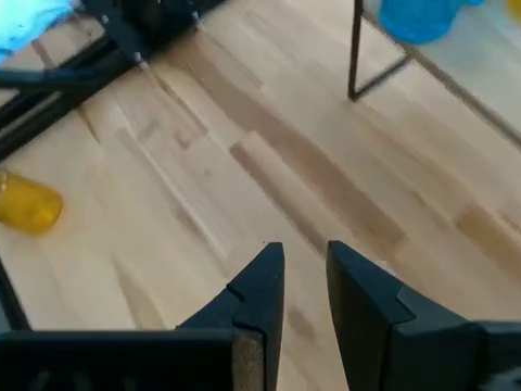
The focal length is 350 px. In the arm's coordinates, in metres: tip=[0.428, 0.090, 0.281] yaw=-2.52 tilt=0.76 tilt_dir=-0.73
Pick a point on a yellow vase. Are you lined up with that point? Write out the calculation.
Yellow vase: at (2, 196)
Where the gripper would land, going straight down: (336, 313)
Error right in the image ≈ -0.363 m
Error up in the image ≈ 0.121 m
Image right, in the arm's axes = (cos(yaw), sin(yaw)) = (cos(-2.52), sin(-2.52)) = (-0.813, -0.582)
Image up, in the arm's axes = (-sin(yaw), cos(yaw)) = (0.582, -0.813)
Move = error right × image right + error up × image up = -0.363 × (-0.813, -0.582) + 0.121 × (0.582, -0.813) = (0.366, 0.113) m
New position = tip + move = (0.428, 0.090) + (0.366, 0.113) = (0.794, 0.203) m
Length of the move = √(0.366² + 0.113²) = 0.383 m
Lined up (within 0.02 m)? 0.383 ≥ 0.02, so no
